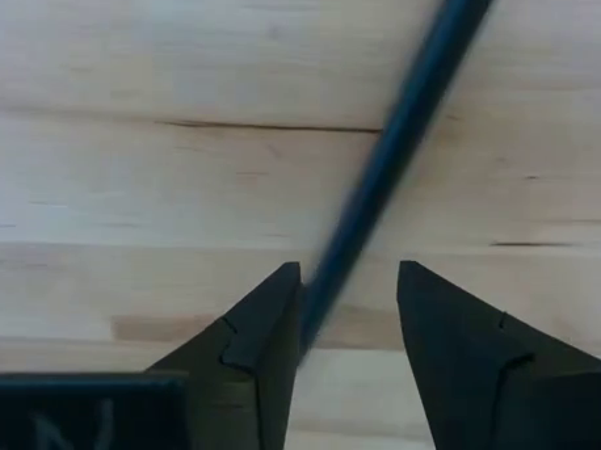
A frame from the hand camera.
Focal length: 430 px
* **the dark pen at pixel (406,129) offset from gripper (L/R):** Right 0.011 m
* **the dark pen at pixel (406,129) height off gripper centerline, wrist view:** Up 0.038 m
* **the dark pen at pixel (406,129) ahead of fingertips along the gripper's axis:** 0.009 m
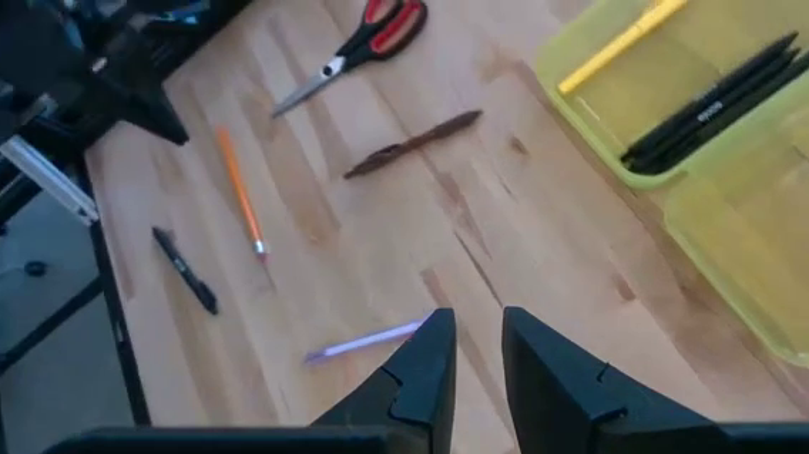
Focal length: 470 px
* **the yellow pencil at pixel (617,46) offset from gripper (L/R):** Right 0.125 m
* **the yellow pencil at pixel (617,46) height off gripper centerline, wrist view:** Up 0.081 m
* **the yellow pencil at pixel (617,46) ahead of fingertips along the gripper's axis:** 0.298 m
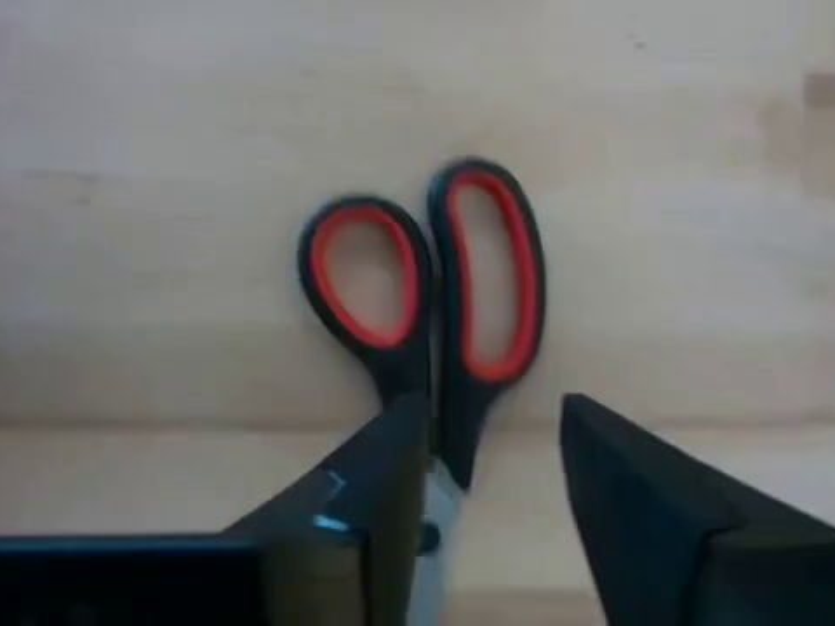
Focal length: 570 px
* **the scissors at pixel (428,296) offset from gripper (L/R):** Left 0.015 m
* **the scissors at pixel (428,296) height off gripper centerline, wrist view:** Up 0.004 m
* **the scissors at pixel (428,296) ahead of fingertips along the gripper's axis:** 0.065 m
